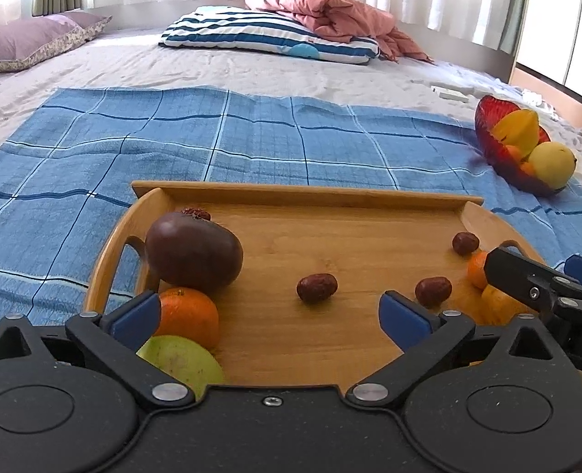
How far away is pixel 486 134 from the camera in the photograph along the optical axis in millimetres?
476

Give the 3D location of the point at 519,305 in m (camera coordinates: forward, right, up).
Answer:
(0.203, 0.164, -0.053)

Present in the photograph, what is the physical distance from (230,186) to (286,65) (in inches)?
25.77

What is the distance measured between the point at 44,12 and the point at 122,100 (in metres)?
1.16

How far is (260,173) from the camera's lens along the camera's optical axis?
36.8 centimetres

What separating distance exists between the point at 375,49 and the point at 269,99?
62.2 centimetres

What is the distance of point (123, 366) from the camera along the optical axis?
6.6 cm

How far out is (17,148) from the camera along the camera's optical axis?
33.3 cm

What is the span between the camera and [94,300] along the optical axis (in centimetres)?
17.4

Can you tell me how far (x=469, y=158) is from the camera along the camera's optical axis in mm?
486

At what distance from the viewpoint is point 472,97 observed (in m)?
0.90

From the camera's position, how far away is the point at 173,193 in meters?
0.30

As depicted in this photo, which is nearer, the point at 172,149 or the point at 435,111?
the point at 172,149

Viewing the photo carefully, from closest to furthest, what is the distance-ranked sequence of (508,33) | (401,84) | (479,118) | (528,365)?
(528,365) → (479,118) → (401,84) → (508,33)

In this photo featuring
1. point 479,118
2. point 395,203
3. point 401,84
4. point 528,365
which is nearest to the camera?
point 528,365

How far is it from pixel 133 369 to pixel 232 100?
501 mm

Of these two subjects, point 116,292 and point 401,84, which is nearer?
point 116,292

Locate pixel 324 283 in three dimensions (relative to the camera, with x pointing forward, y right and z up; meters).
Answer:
(0.233, 0.023, -0.032)

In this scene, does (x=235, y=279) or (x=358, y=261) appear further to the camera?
(x=358, y=261)

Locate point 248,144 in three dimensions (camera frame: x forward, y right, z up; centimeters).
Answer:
(40.7, -5.1, 11.3)

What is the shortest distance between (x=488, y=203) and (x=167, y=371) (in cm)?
40.8

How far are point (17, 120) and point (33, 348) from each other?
0.59 meters

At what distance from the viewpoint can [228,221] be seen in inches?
11.52
